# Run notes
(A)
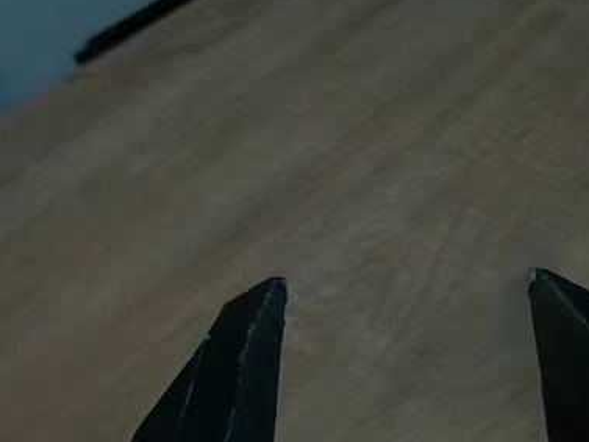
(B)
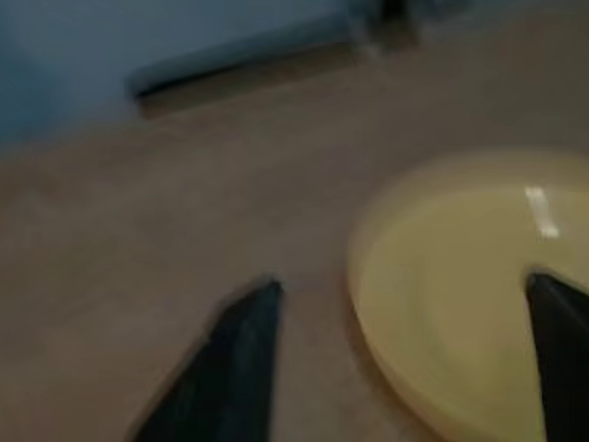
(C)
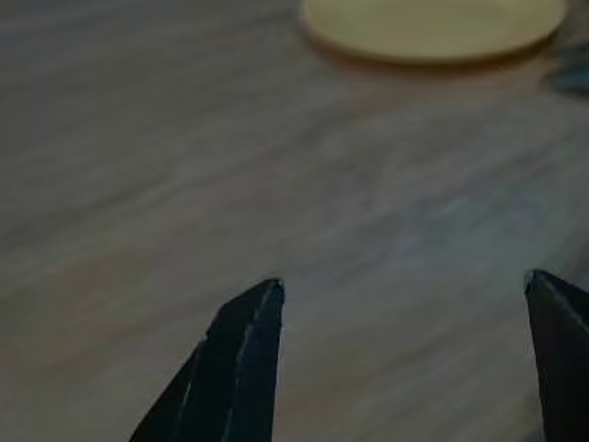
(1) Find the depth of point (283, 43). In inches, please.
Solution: ~19.4 inches
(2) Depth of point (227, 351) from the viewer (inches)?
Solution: ~3.4 inches
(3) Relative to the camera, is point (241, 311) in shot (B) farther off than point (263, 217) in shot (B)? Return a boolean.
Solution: false
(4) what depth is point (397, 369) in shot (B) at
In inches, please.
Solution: ~10.7 inches
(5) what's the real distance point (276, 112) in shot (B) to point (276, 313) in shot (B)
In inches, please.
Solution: ~15.6 inches
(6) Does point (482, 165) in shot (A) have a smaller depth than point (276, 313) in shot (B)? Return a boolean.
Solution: false
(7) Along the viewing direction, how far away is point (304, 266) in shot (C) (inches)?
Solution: ~11.2 inches
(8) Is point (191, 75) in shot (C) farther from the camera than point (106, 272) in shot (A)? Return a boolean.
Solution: true
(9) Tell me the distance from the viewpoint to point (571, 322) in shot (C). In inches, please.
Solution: ~3.4 inches
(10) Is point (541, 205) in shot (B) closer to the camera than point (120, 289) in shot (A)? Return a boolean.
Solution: false
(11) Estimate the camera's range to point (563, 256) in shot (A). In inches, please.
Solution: ~10.1 inches
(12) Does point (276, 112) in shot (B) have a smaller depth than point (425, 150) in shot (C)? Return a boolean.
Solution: false
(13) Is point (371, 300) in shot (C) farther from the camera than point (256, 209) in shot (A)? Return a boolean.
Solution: false
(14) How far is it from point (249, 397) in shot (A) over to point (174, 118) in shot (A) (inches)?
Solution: ~13.4 inches
